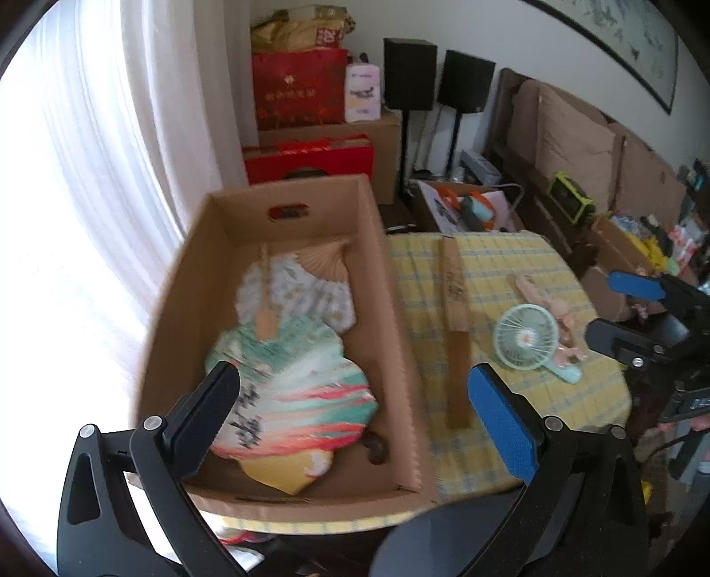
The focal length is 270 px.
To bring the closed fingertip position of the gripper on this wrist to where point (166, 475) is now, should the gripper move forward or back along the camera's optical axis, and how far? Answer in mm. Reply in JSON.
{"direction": "back", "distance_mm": 89}

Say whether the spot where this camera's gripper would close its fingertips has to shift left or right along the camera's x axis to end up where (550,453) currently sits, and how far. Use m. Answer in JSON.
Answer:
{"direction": "right", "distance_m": 0.053}

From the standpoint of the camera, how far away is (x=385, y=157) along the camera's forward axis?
2.253ft

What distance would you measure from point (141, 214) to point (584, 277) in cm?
103.4

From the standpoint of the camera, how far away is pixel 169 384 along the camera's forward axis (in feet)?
0.701

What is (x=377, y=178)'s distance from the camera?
0.735 meters

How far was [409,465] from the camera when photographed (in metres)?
0.157

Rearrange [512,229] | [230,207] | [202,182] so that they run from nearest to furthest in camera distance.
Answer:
[202,182], [230,207], [512,229]

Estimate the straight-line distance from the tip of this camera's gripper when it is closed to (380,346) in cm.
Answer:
16.7

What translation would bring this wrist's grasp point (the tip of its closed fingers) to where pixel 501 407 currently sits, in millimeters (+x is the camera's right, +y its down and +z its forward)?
(50, 6, -55)

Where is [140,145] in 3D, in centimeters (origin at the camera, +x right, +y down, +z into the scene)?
(-27.8, -18.3, 23.9)

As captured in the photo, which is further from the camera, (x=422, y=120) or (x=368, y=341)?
(x=422, y=120)

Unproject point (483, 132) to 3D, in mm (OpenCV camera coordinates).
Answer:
(582, -685, 986)

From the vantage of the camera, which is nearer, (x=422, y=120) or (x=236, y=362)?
(x=236, y=362)

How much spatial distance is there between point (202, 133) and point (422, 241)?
1.222 feet

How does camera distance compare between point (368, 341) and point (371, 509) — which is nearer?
point (371, 509)

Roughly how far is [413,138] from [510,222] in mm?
528

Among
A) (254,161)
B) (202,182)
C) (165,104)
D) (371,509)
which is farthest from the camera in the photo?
(254,161)

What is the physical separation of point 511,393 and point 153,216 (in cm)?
39.2

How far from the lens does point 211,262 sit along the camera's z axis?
1.142 ft

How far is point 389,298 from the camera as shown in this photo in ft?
0.751

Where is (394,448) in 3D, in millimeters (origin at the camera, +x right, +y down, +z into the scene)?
(39, 154, 224)

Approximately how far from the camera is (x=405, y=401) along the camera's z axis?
0.177 metres

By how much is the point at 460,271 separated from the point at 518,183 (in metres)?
0.710

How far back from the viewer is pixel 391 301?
0.743 ft

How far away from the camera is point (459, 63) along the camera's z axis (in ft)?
2.077

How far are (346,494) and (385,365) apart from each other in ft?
0.465
